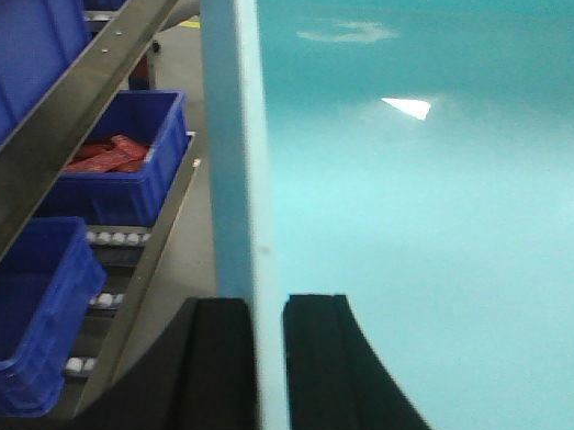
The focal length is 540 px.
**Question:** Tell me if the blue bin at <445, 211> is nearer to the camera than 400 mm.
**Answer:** yep

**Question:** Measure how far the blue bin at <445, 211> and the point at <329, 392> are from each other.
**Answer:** 154 mm

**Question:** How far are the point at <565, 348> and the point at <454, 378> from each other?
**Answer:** 46 mm

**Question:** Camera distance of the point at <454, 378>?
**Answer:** 208 mm

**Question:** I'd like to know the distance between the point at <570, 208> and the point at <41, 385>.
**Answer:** 943 mm

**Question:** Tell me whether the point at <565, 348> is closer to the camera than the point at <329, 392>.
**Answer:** nope

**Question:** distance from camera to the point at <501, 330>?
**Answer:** 216 mm

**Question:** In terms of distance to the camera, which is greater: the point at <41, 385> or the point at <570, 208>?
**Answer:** the point at <41, 385>

